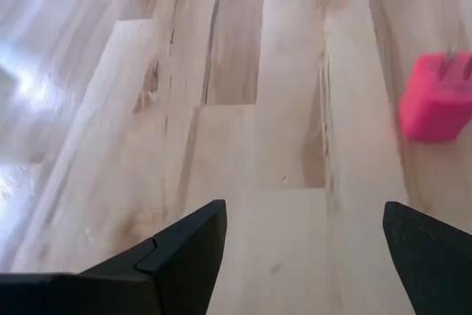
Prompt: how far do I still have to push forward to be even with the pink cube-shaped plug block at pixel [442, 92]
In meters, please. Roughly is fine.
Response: 0.06m

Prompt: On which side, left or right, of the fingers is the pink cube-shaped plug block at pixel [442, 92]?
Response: right

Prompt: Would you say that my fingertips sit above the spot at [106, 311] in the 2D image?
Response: yes

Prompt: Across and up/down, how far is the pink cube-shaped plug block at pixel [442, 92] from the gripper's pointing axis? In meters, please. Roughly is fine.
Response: right by 0.07m, up by 0.04m

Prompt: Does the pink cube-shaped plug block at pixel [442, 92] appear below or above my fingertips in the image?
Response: above

